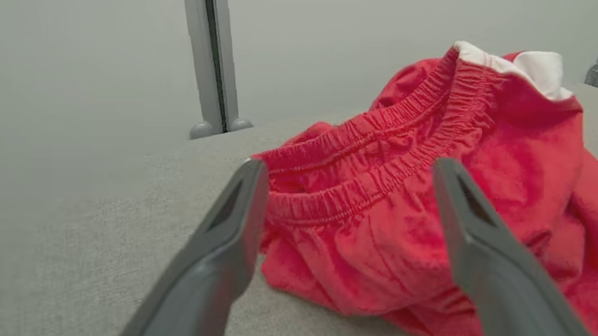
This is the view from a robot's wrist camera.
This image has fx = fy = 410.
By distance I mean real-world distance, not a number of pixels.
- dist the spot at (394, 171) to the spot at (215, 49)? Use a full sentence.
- The straight-line distance between the spot at (394, 171) and the spot at (215, 49) is 56.5 cm.
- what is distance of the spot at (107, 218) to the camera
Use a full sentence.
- In this image, the depth of the spot at (107, 218) is roughly 32.3 cm.
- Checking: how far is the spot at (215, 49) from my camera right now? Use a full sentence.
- Looking through the camera, the spot at (215, 49) is about 70.4 cm away.
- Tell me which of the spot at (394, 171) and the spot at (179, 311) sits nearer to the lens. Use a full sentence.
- Depth-wise, of the spot at (394, 171) and the spot at (179, 311), the nearer is the spot at (179, 311).
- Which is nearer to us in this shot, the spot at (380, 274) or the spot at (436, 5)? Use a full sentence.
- When the spot at (380, 274) and the spot at (436, 5) are compared by distance to the camera, the closer is the spot at (380, 274).
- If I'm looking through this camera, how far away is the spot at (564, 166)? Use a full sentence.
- Looking through the camera, the spot at (564, 166) is about 18.5 cm away.
